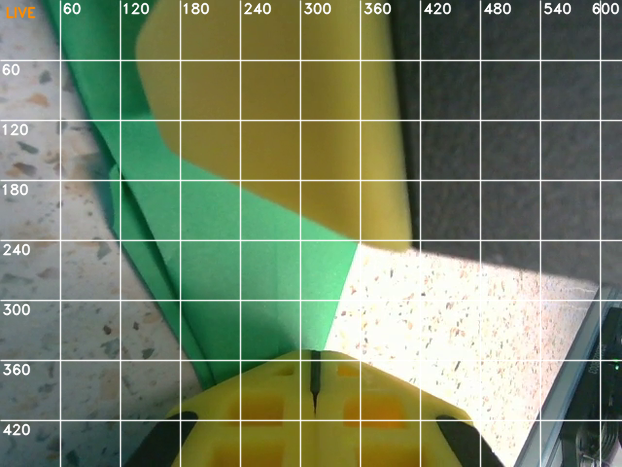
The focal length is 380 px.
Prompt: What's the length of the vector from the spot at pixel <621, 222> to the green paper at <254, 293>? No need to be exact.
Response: 67 mm

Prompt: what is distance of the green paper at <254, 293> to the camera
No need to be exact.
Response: 83 mm

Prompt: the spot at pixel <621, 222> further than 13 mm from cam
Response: Yes

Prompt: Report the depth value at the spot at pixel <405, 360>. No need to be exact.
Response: 130 mm

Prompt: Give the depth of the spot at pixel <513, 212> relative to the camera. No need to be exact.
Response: 32 mm

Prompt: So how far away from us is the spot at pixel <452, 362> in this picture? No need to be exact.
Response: 155 mm

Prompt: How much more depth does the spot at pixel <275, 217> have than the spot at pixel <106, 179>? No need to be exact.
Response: 22 mm

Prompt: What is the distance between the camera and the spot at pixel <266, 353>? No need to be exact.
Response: 87 mm

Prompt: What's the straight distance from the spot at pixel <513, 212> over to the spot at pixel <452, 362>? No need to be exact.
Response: 141 mm

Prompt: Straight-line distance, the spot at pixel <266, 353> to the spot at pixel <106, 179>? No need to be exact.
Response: 50 mm

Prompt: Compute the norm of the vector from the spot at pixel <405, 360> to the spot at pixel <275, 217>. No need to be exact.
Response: 77 mm

